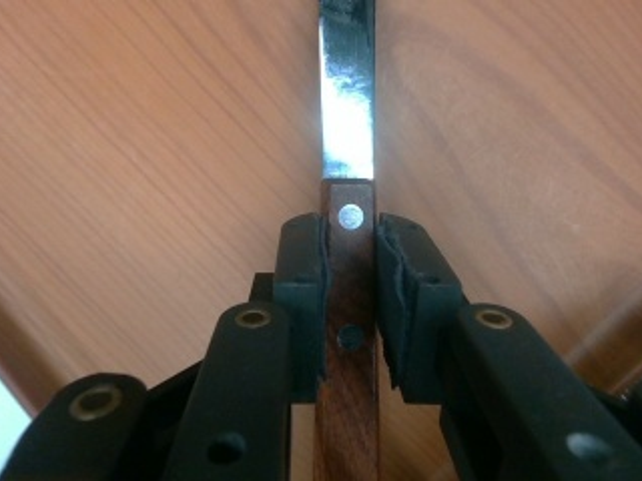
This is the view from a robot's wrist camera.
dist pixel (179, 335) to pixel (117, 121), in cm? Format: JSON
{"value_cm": 6.5}
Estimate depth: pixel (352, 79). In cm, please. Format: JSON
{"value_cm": 9.2}
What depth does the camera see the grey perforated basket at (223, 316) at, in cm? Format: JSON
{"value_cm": null}
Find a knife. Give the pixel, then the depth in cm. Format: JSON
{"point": [350, 121], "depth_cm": 9.3}
